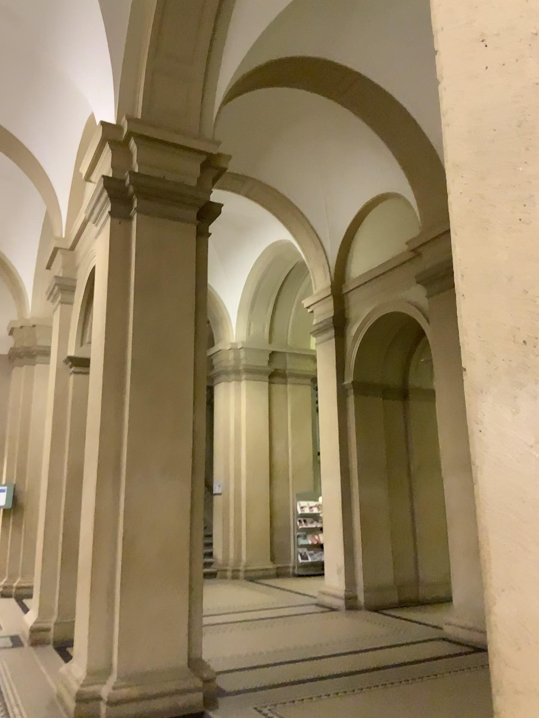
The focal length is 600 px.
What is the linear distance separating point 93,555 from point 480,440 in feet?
13.0

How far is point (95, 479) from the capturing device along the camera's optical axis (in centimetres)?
473

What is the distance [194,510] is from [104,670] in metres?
1.30

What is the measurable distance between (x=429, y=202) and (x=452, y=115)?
46 centimetres

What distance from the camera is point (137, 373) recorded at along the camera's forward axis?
487 cm

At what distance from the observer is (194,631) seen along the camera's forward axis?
4.76m

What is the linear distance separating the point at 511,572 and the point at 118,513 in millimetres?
3877

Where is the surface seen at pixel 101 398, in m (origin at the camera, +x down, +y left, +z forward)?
(0.38, 1.37, 4.89)

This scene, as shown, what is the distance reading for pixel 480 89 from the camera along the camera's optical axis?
1.41m

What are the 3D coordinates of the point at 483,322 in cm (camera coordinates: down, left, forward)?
(-6, -48, 134)

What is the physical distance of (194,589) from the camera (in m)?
4.83

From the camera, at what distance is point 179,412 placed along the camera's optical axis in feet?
15.9

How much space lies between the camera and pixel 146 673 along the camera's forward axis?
4402 millimetres

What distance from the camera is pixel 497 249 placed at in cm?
131

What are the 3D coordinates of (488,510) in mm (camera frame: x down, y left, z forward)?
(338, -468, 1270)

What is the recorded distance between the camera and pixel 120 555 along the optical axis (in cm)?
453
